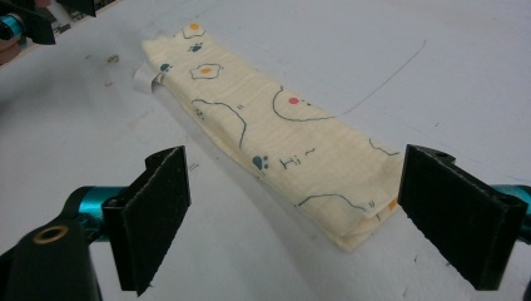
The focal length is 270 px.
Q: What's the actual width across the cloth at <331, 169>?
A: ~6.9cm
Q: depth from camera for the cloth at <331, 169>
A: ~16.7cm
